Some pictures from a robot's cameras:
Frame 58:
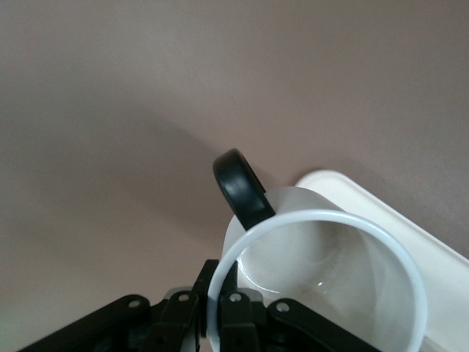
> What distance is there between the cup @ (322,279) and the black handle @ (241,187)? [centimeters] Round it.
11
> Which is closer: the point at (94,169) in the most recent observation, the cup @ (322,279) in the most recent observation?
cup @ (322,279) in the most recent observation
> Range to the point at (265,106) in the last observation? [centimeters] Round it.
30
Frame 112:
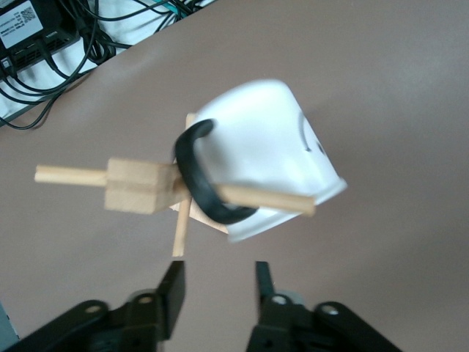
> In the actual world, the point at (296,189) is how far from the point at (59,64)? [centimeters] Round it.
51
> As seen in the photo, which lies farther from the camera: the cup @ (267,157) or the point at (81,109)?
point at (81,109)
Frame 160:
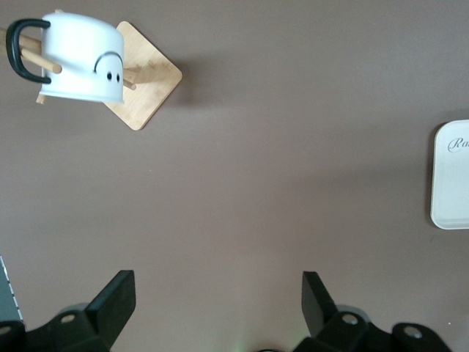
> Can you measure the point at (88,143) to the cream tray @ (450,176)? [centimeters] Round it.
77
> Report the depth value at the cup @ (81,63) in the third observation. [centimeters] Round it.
31
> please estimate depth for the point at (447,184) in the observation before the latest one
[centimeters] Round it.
45
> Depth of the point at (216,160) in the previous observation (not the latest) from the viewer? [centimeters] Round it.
18
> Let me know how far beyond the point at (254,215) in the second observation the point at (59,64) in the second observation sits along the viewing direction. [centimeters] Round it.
32
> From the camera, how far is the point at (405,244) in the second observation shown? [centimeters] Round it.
45
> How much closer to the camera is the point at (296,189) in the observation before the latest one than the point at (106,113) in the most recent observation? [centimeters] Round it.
44
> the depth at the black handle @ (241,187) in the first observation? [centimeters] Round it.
12
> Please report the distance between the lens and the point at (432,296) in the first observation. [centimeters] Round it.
29
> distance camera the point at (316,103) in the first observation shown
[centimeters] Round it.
29
